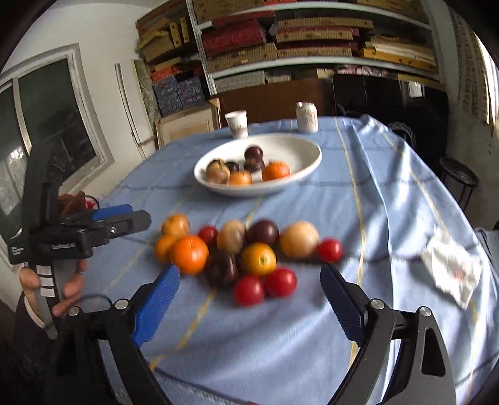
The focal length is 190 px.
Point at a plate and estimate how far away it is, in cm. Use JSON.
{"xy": [302, 154], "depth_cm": 39.3}
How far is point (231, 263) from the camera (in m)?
0.190
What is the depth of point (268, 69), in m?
1.180
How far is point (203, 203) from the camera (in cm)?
33.8
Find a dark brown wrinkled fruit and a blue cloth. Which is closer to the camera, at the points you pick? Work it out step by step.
Dark brown wrinkled fruit: at (264, 231), depth ~ 21.3 cm
Blue cloth: at (371, 194), depth ~ 25.4 cm
Depths: 21.3 < 25.4
Closer: dark brown wrinkled fruit
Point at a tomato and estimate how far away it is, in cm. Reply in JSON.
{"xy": [248, 290], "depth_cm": 16.5}
